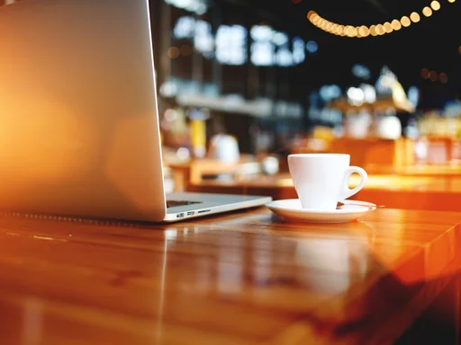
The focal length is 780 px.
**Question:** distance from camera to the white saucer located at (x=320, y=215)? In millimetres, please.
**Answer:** 847 millimetres

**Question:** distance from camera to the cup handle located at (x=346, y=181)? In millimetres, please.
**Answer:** 900 millimetres

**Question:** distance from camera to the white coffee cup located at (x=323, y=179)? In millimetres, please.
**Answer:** 886 millimetres

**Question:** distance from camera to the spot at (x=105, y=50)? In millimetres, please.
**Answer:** 798 millimetres

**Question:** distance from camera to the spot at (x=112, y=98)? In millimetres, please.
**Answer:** 804 millimetres

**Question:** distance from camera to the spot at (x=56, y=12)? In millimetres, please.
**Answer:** 837 millimetres

